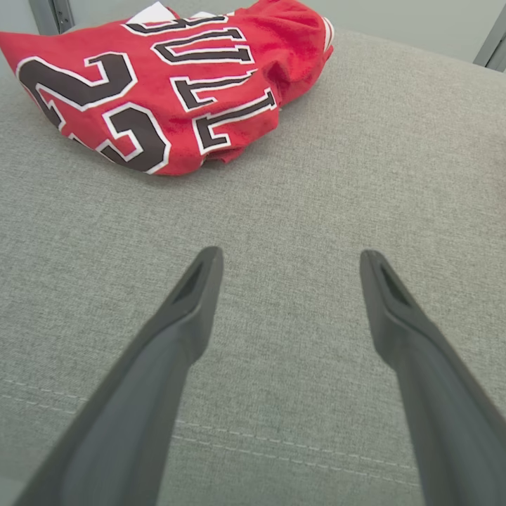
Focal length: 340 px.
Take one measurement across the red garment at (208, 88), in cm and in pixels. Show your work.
Physical span ≈ 19.6 cm
Opposite edges: (42, 109), (318, 75)
Span in pixels = sqrt((318 - 42)^2 + (109 - 75)^2) = 278 px
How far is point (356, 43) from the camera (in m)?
0.387
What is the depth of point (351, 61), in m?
0.349
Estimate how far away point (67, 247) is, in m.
0.188
